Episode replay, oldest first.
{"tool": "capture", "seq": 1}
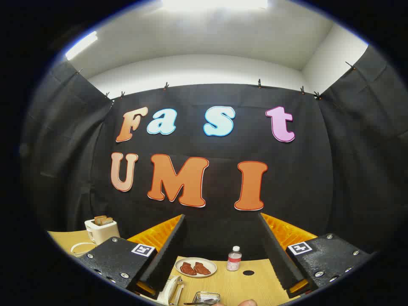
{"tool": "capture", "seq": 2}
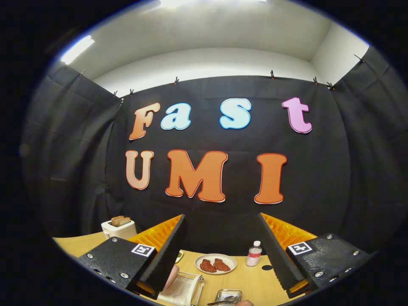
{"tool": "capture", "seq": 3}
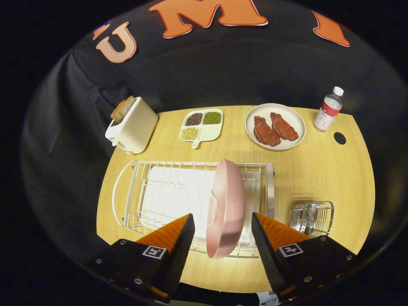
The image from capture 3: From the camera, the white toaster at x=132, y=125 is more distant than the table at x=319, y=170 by 14.0 cm.
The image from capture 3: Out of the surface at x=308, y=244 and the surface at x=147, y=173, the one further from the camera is the surface at x=147, y=173.
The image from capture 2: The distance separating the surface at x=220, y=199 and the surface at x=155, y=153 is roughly 52.0 cm.
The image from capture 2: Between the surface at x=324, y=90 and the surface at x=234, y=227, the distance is 124.7 cm.
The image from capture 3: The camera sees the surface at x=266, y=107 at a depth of 43.3 cm.
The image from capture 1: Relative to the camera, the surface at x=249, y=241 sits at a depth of 55.4 cm.
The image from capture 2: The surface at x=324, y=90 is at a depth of 64.0 cm.
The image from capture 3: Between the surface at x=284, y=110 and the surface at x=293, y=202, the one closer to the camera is the surface at x=293, y=202.
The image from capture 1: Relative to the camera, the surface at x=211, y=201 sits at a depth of 66.2 cm.
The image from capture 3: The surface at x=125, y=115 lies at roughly 41.5 cm from the camera.
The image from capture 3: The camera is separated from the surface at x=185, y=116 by 54.0 cm.
